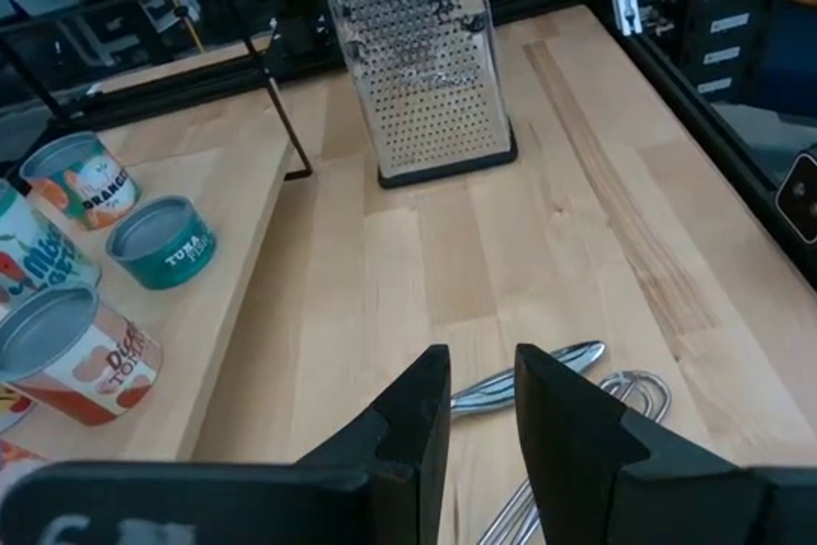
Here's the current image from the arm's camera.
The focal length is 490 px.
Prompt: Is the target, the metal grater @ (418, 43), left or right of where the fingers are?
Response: left

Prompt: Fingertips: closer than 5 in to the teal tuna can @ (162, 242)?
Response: no

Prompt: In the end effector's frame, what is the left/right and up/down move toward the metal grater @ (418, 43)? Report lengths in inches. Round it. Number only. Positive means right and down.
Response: [-1, -4]

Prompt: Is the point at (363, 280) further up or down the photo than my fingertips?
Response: up

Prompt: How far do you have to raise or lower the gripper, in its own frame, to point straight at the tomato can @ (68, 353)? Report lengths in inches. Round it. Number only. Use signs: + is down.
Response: 3

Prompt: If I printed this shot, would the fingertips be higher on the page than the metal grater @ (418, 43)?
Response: no

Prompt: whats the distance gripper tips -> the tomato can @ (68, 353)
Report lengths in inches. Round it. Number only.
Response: 10

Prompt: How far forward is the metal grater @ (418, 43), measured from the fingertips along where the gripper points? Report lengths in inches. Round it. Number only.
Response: 12

